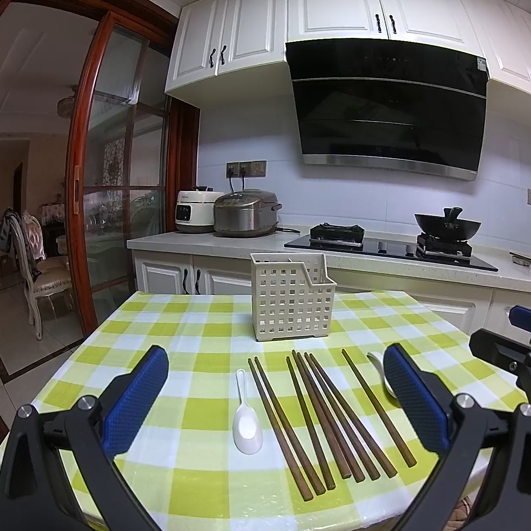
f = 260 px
Operator: Camera distance of the brown chopstick at [301, 484] in m?
Robot: 0.189m.
Operator: how wide the basket at [292, 287] is in m?
Robot: 0.148m.
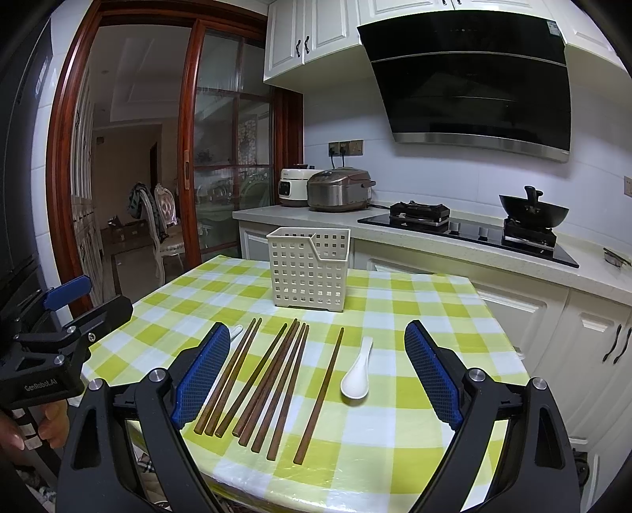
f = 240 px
Operator: Camera distance of the rice cooker at [292, 184] in m?
Robot: 1.322m.
